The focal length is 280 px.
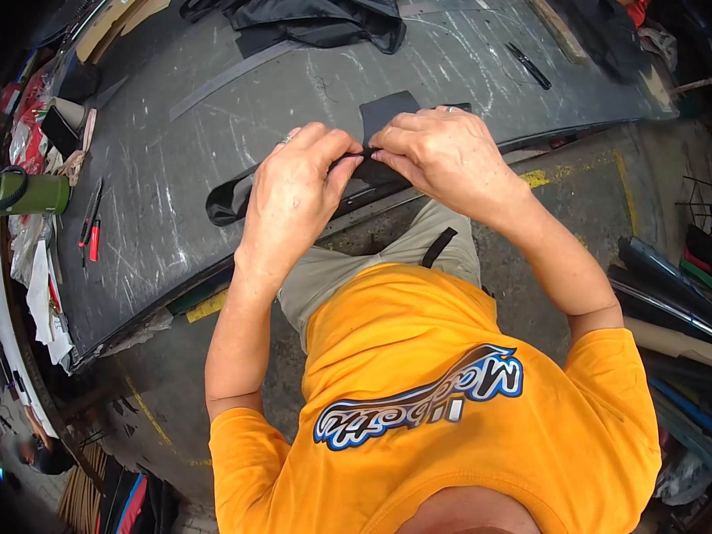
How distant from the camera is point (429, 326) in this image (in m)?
0.300

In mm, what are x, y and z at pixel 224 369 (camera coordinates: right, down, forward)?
(-154, 116, 275)

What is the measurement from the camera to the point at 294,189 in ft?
0.650

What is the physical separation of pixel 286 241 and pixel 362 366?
17.0cm

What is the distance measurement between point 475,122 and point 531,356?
25.1 cm

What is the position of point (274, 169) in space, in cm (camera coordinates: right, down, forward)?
(-6.3, -7.5, 19.5)

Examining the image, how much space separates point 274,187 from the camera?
0.198 m

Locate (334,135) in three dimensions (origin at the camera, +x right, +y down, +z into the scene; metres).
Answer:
(-0.019, -0.107, 0.205)

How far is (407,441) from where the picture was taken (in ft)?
0.599

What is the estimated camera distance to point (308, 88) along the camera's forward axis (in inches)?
12.47

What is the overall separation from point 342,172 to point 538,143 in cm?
115.9

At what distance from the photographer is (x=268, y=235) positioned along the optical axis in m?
0.211

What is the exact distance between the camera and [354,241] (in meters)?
1.230

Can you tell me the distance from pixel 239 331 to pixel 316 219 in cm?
13.8

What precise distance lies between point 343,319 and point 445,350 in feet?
0.451

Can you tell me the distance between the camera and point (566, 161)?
1099mm

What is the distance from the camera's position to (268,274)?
224 millimetres
